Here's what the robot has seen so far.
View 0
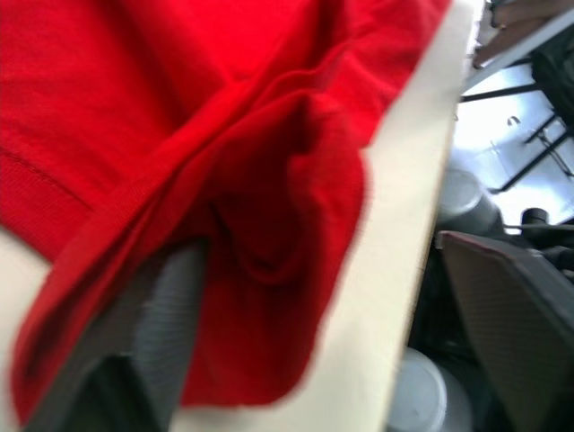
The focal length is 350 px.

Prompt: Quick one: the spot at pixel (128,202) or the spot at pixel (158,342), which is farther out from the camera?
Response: My answer is the spot at pixel (128,202).

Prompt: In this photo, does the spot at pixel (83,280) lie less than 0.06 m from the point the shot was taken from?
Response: no

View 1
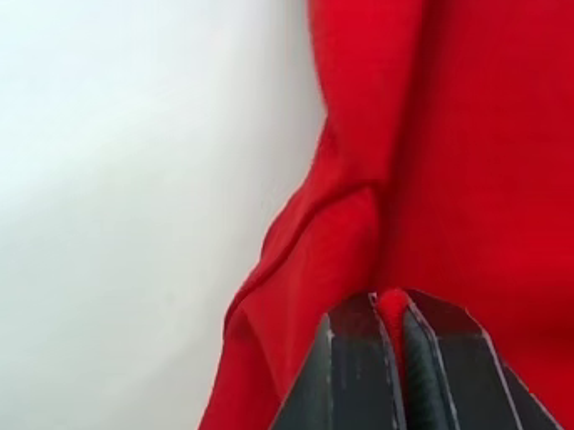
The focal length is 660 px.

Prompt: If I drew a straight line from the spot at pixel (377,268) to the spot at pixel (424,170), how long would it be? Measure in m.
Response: approx 0.021 m

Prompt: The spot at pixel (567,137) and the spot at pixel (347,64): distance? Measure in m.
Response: Somewhere around 0.041 m.

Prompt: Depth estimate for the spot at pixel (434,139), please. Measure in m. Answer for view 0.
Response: The spot at pixel (434,139) sits about 0.197 m away.

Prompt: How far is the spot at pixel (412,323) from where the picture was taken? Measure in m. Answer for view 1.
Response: 0.078 m, roughly.

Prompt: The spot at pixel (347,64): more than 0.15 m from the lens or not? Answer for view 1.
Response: no

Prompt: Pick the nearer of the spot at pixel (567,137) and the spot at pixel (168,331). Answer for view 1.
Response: Pretty sure it's the spot at pixel (567,137).

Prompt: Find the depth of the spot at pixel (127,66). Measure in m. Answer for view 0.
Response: I'd say 0.109 m.

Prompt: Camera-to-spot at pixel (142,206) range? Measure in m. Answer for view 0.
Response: Estimated at 0.081 m.

